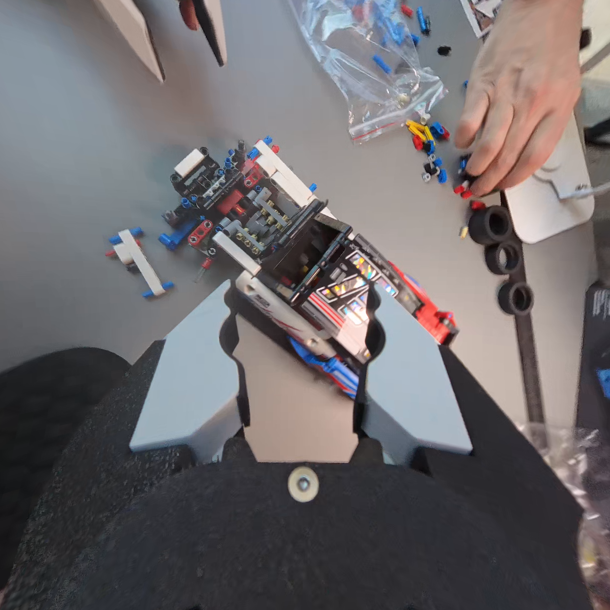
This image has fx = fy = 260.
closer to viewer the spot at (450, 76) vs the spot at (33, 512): The spot at (33, 512)
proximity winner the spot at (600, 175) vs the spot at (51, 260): The spot at (51, 260)
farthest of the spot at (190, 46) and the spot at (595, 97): The spot at (595, 97)
